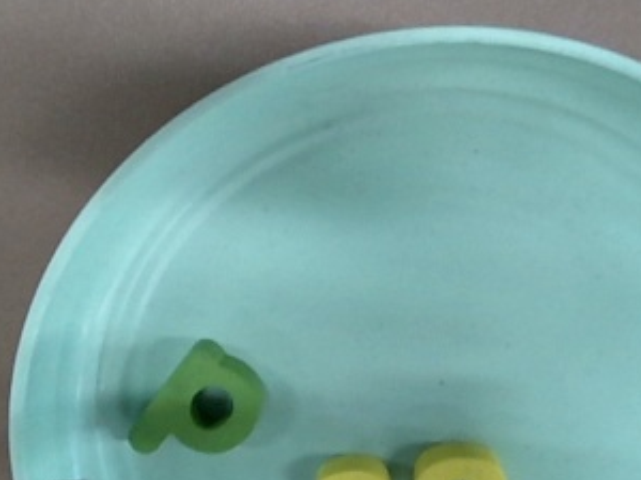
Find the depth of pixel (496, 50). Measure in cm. 17.0
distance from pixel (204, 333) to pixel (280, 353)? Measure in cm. 1.9
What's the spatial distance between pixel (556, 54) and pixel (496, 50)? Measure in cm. 1.2
